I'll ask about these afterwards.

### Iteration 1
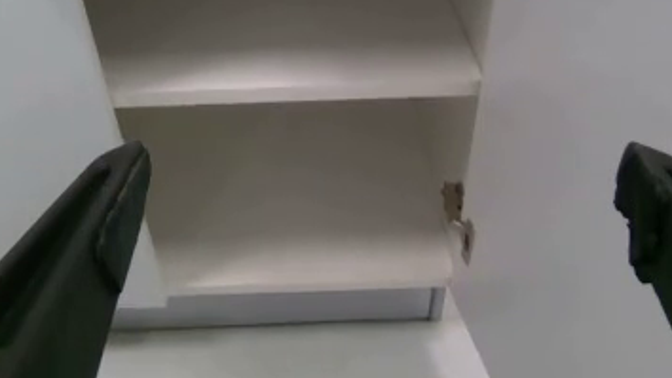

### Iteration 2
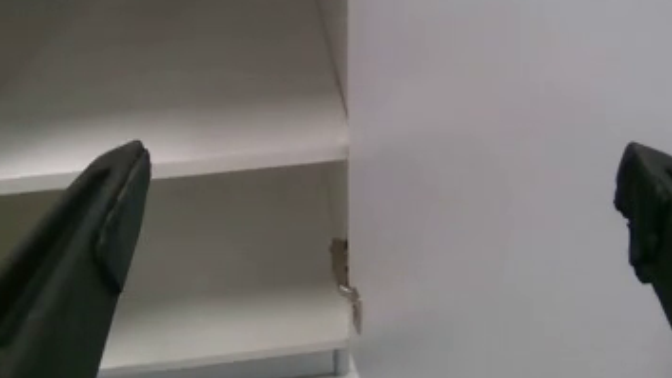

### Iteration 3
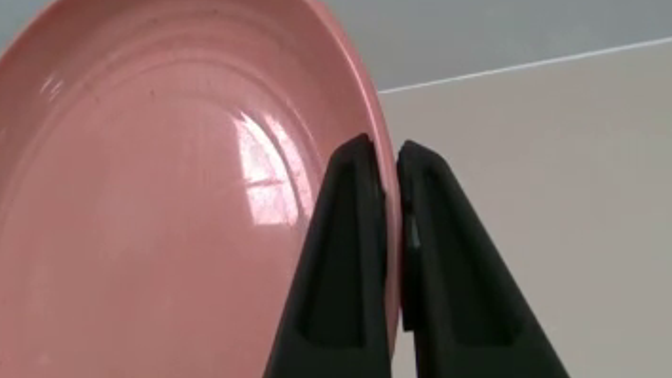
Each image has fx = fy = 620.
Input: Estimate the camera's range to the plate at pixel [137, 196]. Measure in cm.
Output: About 16.7 centimetres.
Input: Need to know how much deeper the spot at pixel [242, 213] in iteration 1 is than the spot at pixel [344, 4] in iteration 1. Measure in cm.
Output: About 12.0 centimetres.
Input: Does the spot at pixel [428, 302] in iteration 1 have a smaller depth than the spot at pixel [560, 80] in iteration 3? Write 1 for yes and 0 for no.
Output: 0
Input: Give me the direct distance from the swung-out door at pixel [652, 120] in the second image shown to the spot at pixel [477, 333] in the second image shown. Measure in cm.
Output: About 18.8 centimetres.
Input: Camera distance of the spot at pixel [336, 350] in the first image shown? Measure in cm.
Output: About 83.3 centimetres.
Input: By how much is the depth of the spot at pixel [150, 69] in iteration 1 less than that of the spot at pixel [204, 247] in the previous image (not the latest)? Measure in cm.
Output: 15.3 centimetres.
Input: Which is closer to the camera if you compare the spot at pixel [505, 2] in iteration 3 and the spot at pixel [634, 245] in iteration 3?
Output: The spot at pixel [634, 245] in iteration 3.
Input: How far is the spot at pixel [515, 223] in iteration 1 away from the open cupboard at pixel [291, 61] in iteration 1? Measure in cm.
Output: About 27.0 centimetres.
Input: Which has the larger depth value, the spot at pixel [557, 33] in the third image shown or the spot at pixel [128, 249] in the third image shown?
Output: The spot at pixel [557, 33] in the third image shown.
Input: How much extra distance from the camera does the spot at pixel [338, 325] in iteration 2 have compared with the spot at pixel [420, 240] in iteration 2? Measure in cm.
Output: About 31.3 centimetres.
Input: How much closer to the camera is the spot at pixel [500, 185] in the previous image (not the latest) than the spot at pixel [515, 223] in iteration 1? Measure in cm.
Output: 30.0 centimetres.
